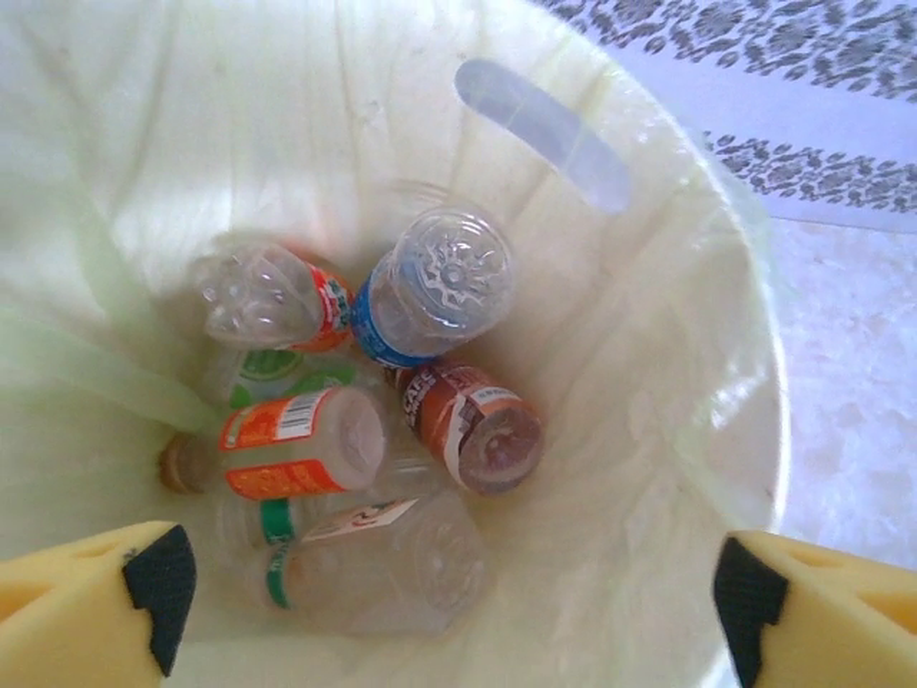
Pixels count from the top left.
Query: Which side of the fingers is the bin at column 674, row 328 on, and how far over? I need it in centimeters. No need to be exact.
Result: Right: 8 centimeters
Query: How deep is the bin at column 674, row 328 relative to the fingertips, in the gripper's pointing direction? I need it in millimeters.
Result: About 126 millimeters
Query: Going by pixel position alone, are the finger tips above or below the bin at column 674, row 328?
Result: Below
